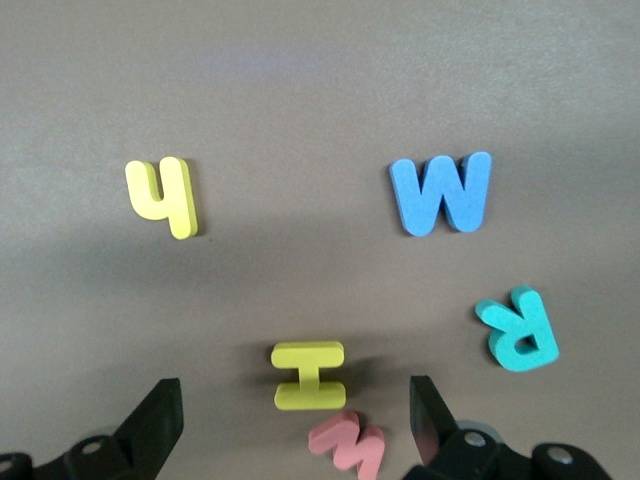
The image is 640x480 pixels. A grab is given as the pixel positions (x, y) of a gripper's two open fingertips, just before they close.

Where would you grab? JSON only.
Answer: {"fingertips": [[435, 130], [441, 257]]}

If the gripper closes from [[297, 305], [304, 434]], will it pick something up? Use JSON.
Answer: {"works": false, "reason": "blocked"}

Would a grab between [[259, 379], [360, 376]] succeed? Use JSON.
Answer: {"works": true}

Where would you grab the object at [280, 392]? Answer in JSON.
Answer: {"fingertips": [[252, 372], [368, 371]]}

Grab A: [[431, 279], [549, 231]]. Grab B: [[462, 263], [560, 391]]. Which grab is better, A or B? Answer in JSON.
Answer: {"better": "B", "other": "misses"}

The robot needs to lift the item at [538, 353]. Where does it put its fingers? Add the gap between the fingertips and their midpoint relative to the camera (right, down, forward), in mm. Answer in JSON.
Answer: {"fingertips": [[458, 353], [570, 299]], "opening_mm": 53, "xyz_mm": [84, 37, 168]}

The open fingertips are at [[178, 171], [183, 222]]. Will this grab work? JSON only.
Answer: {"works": false, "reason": "too_narrow"}

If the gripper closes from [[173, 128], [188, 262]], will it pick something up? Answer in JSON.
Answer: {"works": true}

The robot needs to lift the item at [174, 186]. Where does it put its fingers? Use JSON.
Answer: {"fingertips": [[114, 201], [220, 194]]}

